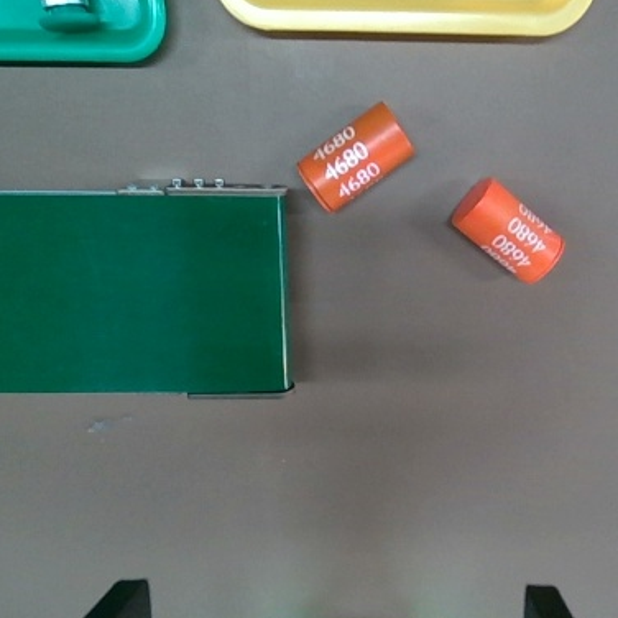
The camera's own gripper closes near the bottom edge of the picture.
Input: Teleop check: in the wrist view, should I jog up or down to line up with the yellow tray at <419, 4>, and how far?
Output: The end-effector-frame vertical offset from the gripper line to the yellow tray at <419, 4> comes out to 28.4 centimetres up.
Input: Gripper needs to go left or right to reach the yellow tray at <419, 4>?
Output: To reach the yellow tray at <419, 4>, the hand has to go right.
Input: Does the TCP fall short of the yellow tray at <419, 4> after 10 centimetres along its heading?
Output: yes
